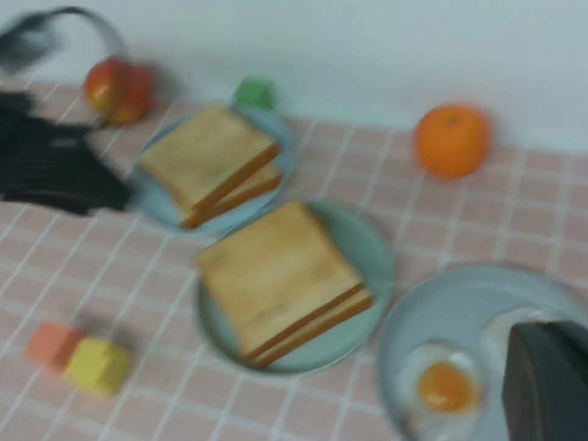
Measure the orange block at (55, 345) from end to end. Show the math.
Physical size: about 4.1 cm
Edge pixels: (34, 332), (71, 355)
Size in the image = sqrt((71 - 34)^2 + (355 - 332)^2) = 44 px
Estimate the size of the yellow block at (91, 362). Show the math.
Physical size: about 4.9 cm
Edge pixels: (73, 354), (124, 378)
Size in the image = sqrt((124 - 73)^2 + (378 - 354)^2) = 56 px
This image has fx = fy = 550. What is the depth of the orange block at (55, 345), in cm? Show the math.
Distance from the camera = focal length * physical size / size in the image = 550 * 4.1 / 44 = 51.2 cm
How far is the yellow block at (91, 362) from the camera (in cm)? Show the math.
Distance from the camera = focal length * physical size / size in the image = 550 * 4.9 / 56 = 48.1 cm
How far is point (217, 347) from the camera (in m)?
0.50
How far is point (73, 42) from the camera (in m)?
0.72
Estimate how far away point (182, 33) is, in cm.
64.4
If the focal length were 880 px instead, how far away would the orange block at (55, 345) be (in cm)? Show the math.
Distance from the camera = focal length * physical size / size in the image = 880 * 4.1 / 44 = 82.0 cm
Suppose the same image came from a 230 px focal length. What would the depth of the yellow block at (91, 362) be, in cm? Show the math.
Distance from the camera = focal length * physical size / size in the image = 230 * 4.9 / 56 = 20.1 cm
